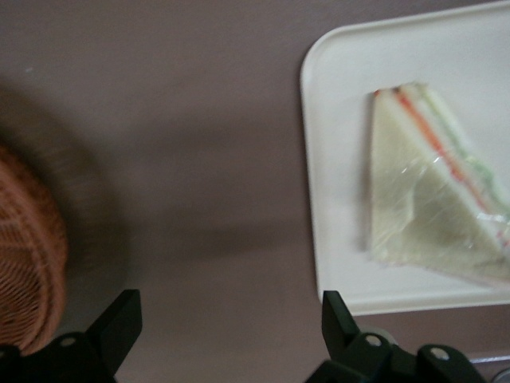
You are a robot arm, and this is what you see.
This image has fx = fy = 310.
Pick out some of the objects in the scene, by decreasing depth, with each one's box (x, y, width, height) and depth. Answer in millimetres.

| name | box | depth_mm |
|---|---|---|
| wrapped triangle sandwich | [371, 83, 139, 199] | 279 |
| brown wicker basket | [0, 146, 68, 208] | 245 |
| white tray | [301, 2, 209, 312] | 235 |

